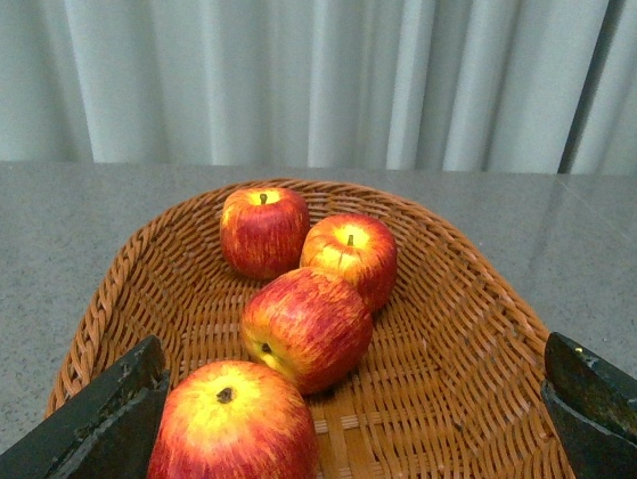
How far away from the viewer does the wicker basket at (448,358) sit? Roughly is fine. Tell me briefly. Estimated at 282 mm.
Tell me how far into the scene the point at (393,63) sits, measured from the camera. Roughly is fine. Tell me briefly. 590 mm from the camera.
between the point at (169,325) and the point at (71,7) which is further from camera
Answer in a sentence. The point at (71,7) is farther.
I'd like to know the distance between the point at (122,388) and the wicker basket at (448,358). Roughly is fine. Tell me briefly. 239 mm or so.
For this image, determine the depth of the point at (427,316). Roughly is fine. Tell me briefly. Looks like 315 mm.
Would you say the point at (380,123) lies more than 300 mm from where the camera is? yep
